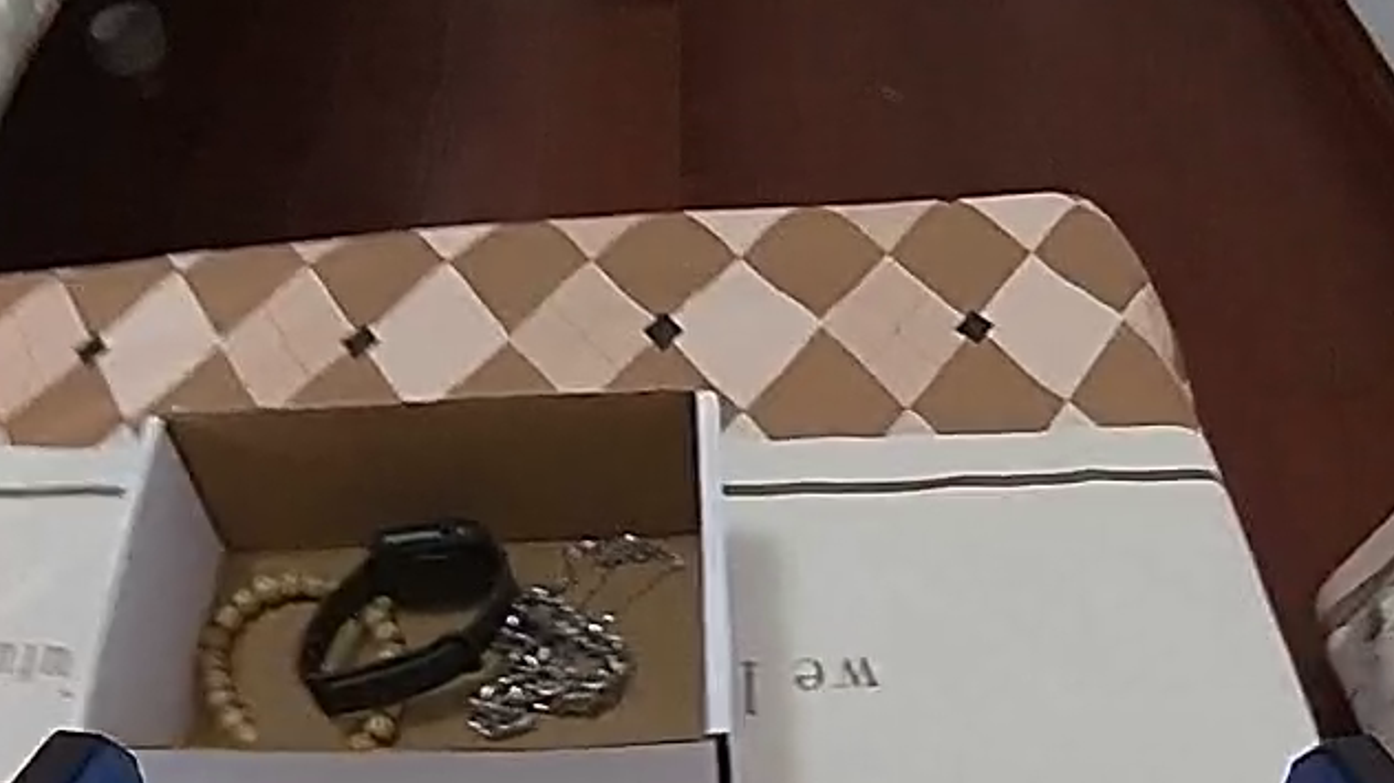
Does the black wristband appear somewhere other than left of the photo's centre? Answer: No.
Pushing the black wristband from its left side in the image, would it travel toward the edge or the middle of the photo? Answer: The middle.
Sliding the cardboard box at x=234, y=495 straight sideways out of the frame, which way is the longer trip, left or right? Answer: Right.
